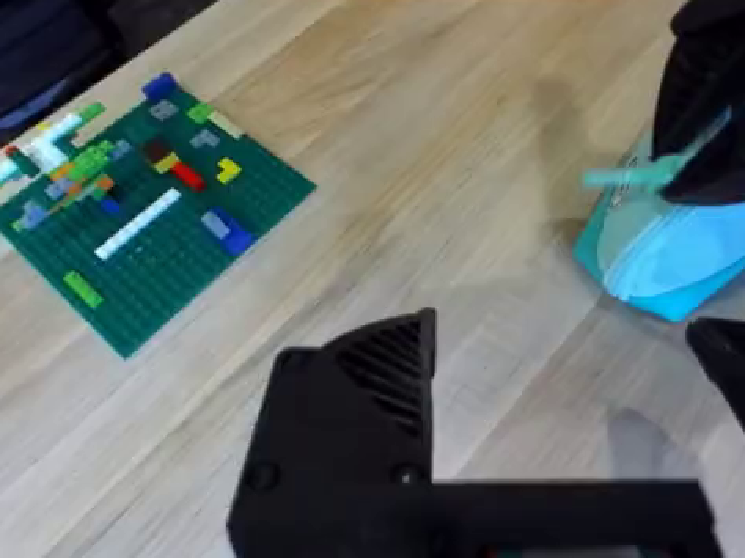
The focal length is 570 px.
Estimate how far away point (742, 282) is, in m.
0.348
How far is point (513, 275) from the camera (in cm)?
35.8
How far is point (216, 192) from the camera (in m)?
0.392
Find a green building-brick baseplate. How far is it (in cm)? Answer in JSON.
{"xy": [165, 266], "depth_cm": 37.1}
